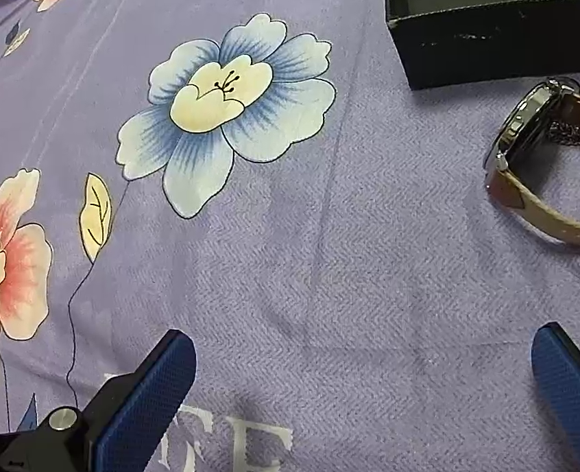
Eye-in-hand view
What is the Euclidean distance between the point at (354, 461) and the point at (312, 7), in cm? ~24.2 cm.
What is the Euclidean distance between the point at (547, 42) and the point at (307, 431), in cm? ~17.9 cm.
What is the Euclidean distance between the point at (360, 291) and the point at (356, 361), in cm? ~2.6 cm.
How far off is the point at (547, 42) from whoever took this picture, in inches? ~5.3 in.
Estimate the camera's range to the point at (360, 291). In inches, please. ~6.0 in.
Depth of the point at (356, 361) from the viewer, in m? ~0.142 m.
